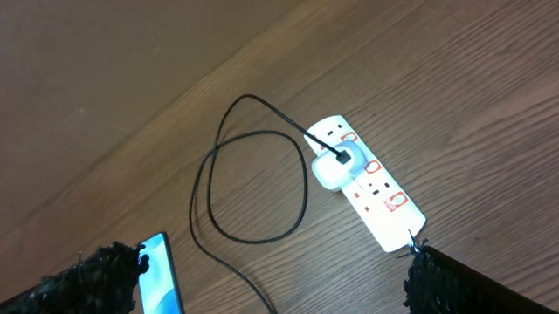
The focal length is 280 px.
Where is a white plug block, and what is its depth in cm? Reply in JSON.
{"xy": [390, 215], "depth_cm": 36.0}
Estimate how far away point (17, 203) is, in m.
0.648
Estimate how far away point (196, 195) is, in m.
0.515
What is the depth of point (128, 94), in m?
0.552
